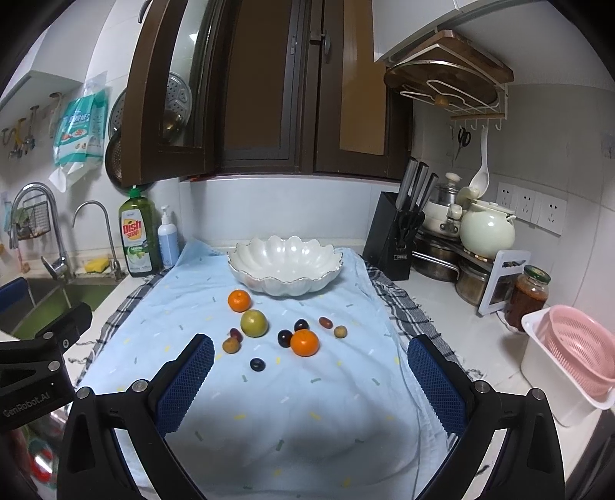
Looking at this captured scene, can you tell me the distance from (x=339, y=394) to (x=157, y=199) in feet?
2.289

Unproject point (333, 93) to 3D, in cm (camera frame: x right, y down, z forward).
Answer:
(7.5, -55.5, 62.0)

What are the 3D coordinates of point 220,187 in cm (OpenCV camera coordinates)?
(-26.2, -22.2, 62.4)

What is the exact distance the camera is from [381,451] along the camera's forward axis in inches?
7.89

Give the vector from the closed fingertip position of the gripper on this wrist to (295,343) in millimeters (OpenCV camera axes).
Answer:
(-26, 86, 227)

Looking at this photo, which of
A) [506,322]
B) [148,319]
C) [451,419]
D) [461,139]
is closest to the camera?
[451,419]

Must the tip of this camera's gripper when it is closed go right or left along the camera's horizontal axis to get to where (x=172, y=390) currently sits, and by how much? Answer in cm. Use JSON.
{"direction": "left", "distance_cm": 5.2}

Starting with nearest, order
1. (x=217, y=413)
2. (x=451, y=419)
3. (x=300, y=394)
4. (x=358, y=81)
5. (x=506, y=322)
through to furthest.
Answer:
(x=451, y=419) < (x=217, y=413) < (x=300, y=394) < (x=506, y=322) < (x=358, y=81)

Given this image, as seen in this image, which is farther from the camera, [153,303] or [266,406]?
[153,303]

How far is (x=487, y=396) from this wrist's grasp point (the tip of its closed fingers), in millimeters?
96

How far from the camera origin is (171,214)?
62.0 cm

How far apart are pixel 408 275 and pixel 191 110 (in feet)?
2.523

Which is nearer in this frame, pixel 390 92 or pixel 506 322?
pixel 506 322

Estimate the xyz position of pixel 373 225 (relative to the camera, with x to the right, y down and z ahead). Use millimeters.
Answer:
(183, -114, 670)

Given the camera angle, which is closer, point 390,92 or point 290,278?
point 290,278

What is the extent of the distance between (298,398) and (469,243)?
0.512m

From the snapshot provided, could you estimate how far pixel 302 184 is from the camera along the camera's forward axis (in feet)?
2.193

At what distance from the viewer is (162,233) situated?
1.866ft

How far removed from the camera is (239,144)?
71.8cm

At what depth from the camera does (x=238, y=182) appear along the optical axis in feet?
2.066

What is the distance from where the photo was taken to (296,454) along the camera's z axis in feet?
0.654

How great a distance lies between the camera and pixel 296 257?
2.234ft

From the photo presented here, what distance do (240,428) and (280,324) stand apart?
223mm

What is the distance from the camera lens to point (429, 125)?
2.099 feet

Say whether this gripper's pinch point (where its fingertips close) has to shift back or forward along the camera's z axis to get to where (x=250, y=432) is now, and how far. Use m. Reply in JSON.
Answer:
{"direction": "forward", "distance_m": 0.092}

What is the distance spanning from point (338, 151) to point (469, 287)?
570mm

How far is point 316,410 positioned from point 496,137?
0.792 m
